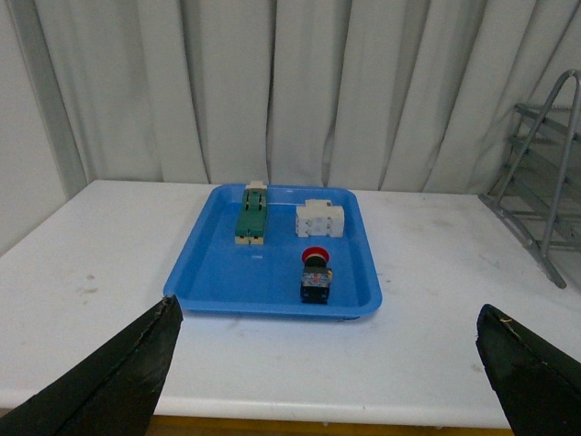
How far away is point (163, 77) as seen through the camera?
2.043ft

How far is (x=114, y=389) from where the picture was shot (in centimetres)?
6.9

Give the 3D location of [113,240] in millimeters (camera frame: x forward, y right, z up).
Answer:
(575, -280, -35)

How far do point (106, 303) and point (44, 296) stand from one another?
0.277ft

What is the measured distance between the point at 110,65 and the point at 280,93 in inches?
11.42

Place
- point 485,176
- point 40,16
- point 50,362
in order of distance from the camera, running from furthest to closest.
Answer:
point 485,176 → point 40,16 → point 50,362

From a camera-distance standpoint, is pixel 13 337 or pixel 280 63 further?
pixel 280 63

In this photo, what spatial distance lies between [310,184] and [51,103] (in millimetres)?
485

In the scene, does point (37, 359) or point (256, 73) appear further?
point (256, 73)

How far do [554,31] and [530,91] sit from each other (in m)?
0.090

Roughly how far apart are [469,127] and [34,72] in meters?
0.741

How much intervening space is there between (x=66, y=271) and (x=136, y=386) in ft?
1.687

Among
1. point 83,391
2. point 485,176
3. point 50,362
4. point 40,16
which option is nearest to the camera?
point 83,391

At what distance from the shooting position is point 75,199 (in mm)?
683

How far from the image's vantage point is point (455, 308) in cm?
46.8

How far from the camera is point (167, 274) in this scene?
508mm

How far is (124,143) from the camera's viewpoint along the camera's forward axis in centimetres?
69.5

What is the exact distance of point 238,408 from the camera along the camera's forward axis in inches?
13.63

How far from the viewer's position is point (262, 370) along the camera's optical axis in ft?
1.247

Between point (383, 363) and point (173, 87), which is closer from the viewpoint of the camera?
point (383, 363)

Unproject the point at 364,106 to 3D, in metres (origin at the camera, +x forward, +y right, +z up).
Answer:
(0.637, 0.129, 0.194)

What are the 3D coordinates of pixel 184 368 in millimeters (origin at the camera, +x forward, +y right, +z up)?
(378, -111, -157)

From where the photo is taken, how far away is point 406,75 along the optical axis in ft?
2.033
